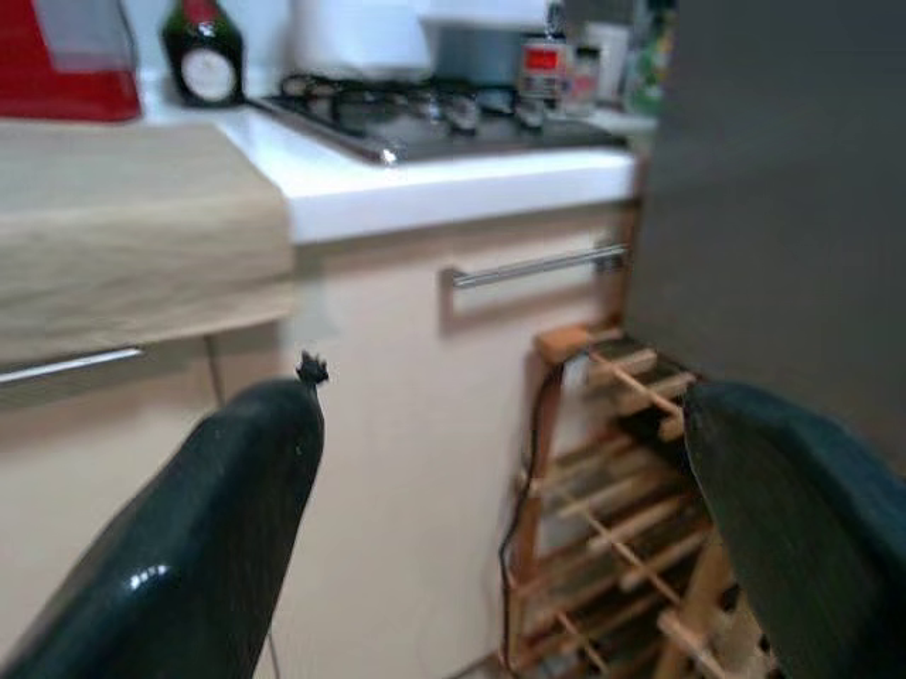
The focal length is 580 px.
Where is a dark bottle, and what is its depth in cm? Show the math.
Pixel: (203, 43)
Opposite edges: (167, 53), (242, 53)
Size in pixels = 242 - 167 = 75 px
True size ~ 8.5 cm
Distance = focal length * true size / size in pixels = 580 * 8.5 / 75 = 65.7 cm
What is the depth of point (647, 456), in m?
0.647
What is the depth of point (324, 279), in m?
0.413
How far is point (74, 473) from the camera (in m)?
0.377
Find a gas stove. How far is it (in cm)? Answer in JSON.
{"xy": [435, 128], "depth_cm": 53.3}
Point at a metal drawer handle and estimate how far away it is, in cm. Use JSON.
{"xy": [609, 255], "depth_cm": 54.7}
